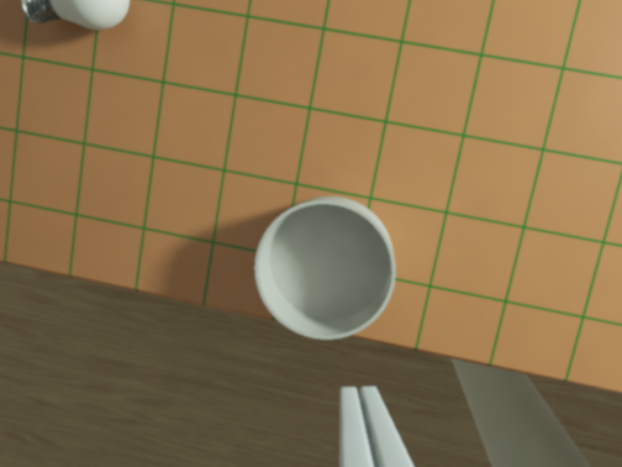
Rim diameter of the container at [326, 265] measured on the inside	0.06 m
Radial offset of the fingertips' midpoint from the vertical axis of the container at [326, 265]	0.02 m
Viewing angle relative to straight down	10 degrees
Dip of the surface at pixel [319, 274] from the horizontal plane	0 degrees
